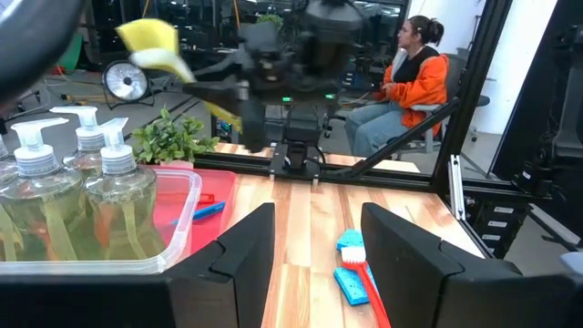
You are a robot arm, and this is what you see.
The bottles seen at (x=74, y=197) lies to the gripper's left.
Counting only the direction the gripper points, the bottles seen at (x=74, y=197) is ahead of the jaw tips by 13 cm.
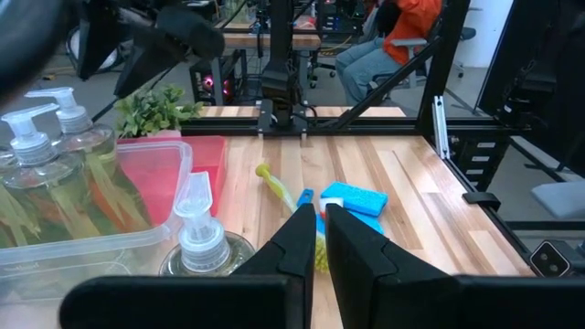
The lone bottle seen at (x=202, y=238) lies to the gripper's left.
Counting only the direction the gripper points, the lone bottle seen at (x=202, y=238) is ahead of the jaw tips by 4 cm.
